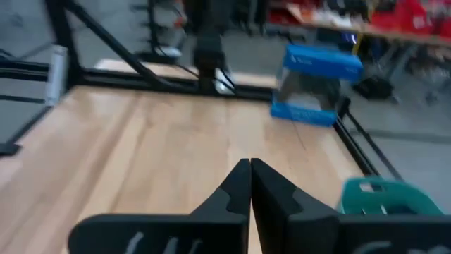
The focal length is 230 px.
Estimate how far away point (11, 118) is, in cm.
48.9
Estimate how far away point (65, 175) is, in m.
0.394
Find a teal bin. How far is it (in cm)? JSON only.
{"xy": [371, 195], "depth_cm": 38.9}
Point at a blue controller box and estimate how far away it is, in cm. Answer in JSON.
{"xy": [317, 66], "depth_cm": 51.7}
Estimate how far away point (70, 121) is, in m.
0.506
